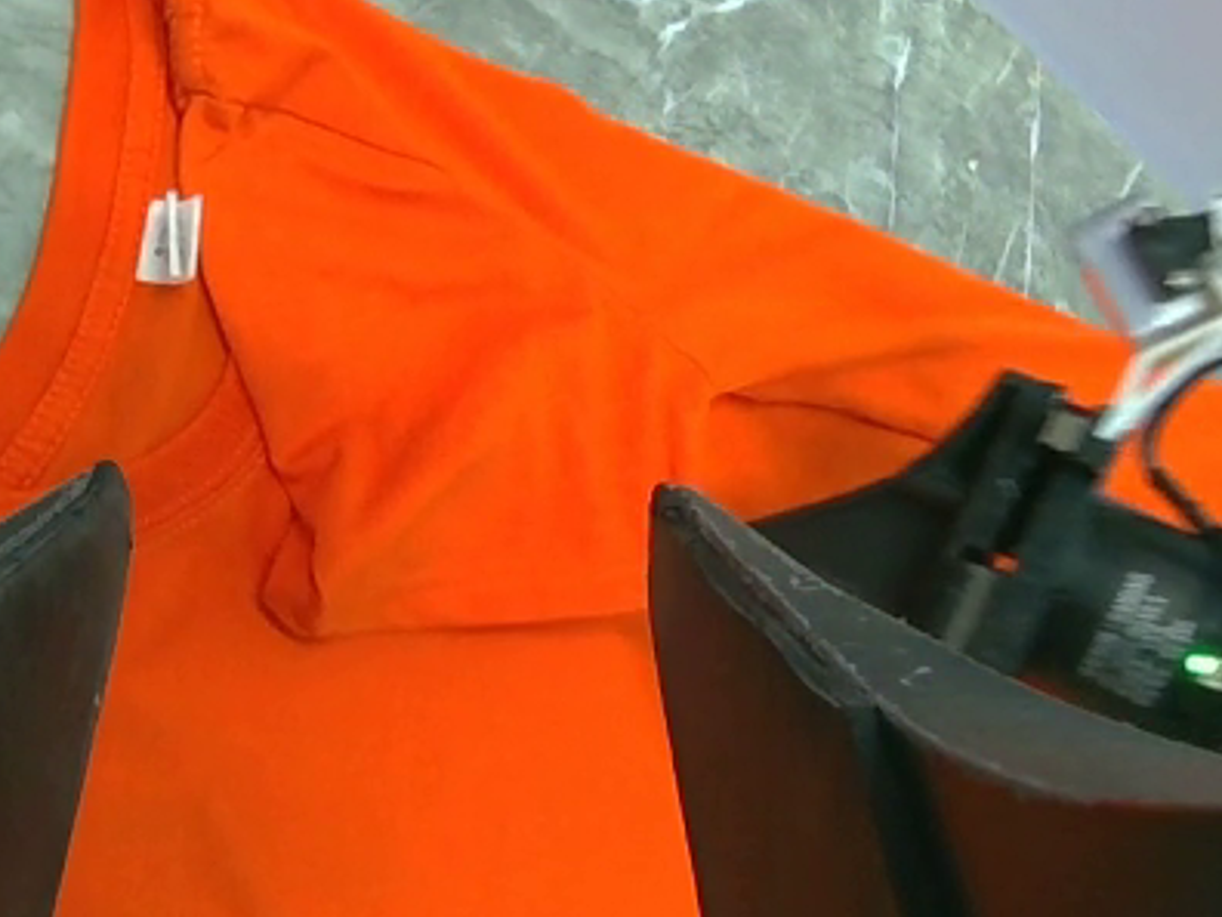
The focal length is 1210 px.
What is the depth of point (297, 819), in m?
0.34
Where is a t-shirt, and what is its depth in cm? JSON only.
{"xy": [381, 862], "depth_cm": 34.9}
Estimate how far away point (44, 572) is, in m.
0.12
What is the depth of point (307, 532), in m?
0.36
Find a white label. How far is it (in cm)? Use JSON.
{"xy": [174, 223], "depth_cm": 34.4}
